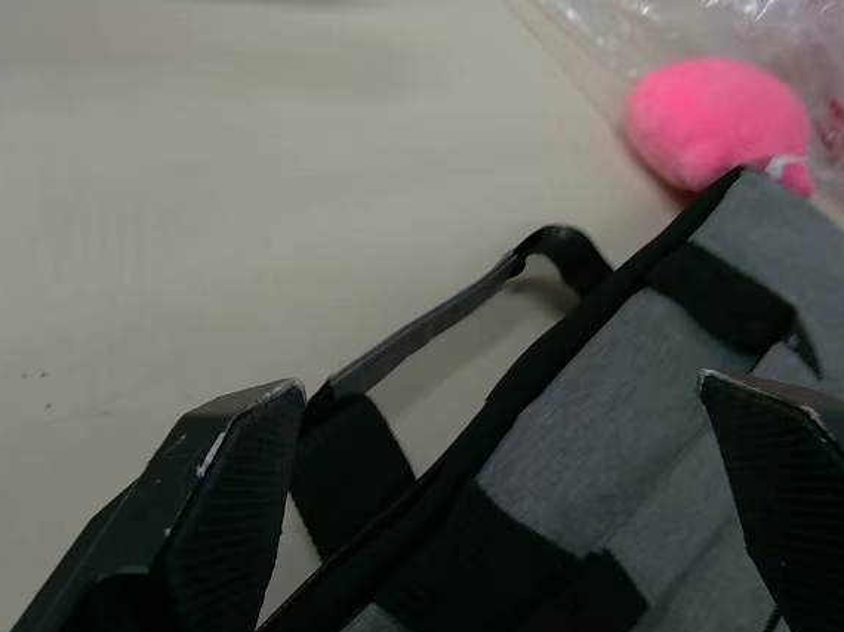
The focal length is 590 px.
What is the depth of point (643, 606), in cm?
13.5
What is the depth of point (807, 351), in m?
0.21
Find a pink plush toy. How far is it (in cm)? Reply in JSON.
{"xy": [705, 117], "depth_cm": 29.7}
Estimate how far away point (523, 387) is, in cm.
16.4
